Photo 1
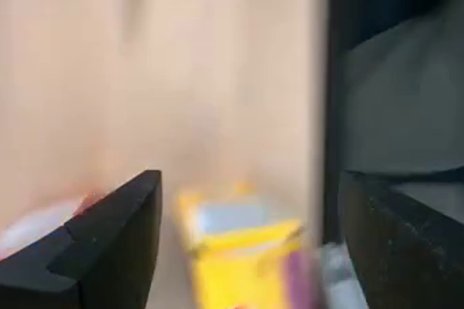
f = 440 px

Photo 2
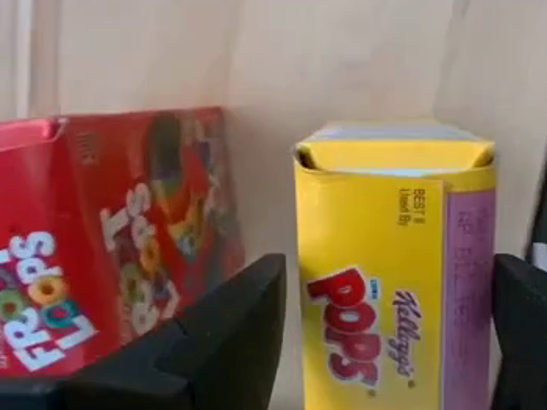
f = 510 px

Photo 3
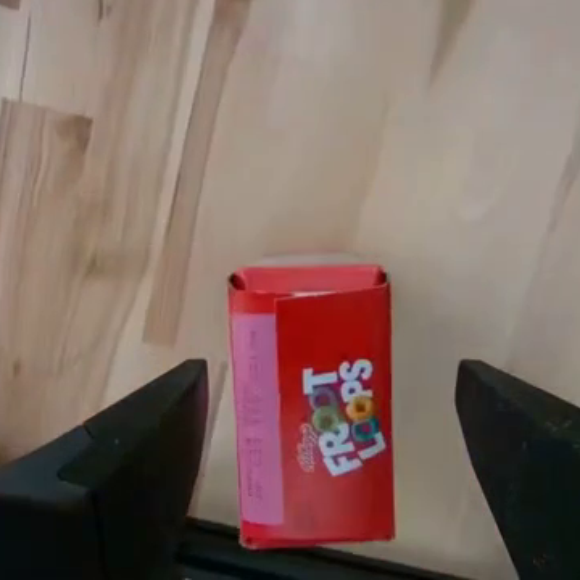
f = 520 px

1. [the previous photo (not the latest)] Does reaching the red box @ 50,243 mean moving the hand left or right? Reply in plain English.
left
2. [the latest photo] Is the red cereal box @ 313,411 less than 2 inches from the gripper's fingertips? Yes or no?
Yes
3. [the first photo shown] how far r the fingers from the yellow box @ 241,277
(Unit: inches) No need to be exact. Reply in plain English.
Looks like 3 inches.
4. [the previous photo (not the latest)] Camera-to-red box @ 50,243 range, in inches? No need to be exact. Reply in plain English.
The depth is 4 inches.
